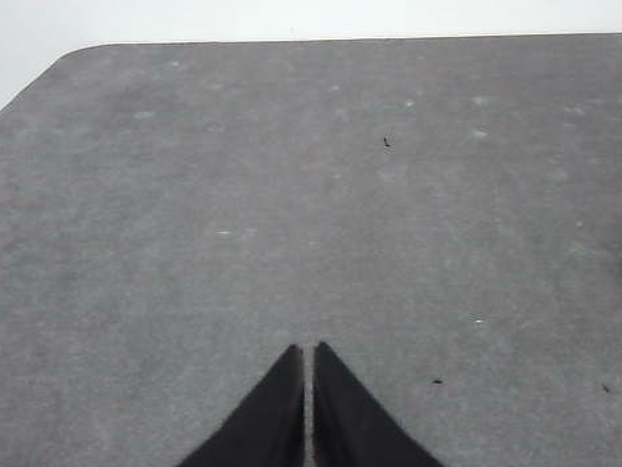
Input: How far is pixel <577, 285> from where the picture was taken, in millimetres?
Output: 323
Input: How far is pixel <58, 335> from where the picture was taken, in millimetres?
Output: 299
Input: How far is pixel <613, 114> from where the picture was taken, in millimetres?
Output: 506
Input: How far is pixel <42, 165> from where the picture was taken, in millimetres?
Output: 451
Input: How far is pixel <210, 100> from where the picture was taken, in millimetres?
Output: 553
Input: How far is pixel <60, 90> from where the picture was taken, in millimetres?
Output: 589
